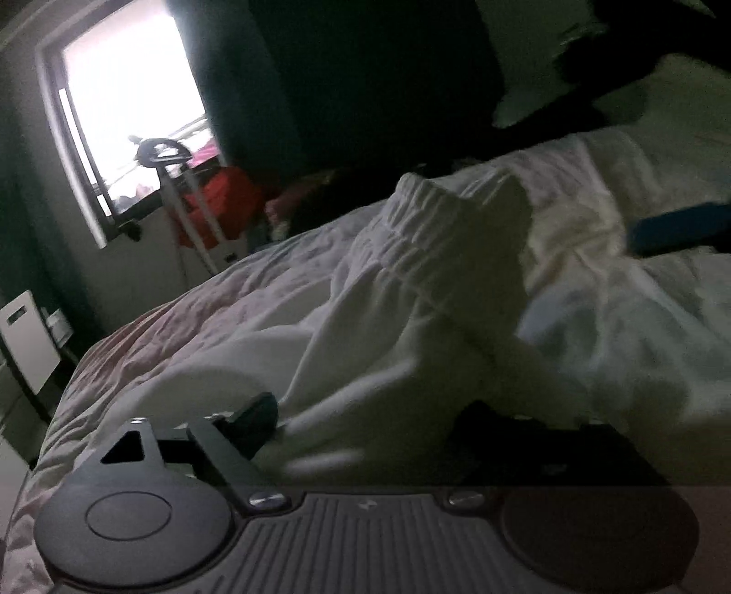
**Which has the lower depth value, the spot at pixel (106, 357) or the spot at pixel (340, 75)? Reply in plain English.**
The spot at pixel (106, 357), it seems.

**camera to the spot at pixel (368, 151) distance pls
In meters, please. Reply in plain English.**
It's 1.471 metres away.

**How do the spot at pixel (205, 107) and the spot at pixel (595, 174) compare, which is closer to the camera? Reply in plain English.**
The spot at pixel (595, 174) is nearer the lens.

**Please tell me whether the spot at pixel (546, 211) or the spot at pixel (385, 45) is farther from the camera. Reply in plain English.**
The more distant is the spot at pixel (385, 45).

